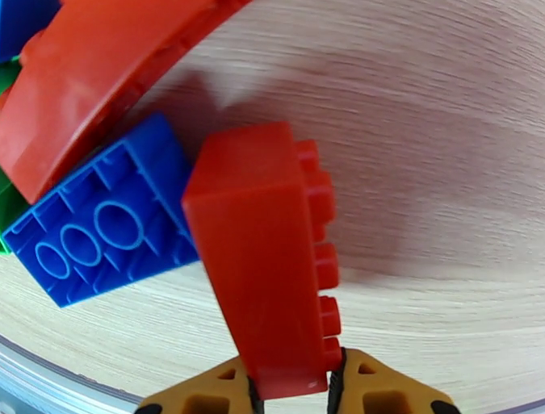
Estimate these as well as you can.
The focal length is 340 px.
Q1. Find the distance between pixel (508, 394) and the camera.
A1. Around 0.161m

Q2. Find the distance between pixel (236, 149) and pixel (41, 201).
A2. Around 0.050m

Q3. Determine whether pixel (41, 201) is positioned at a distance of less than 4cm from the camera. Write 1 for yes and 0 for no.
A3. 0

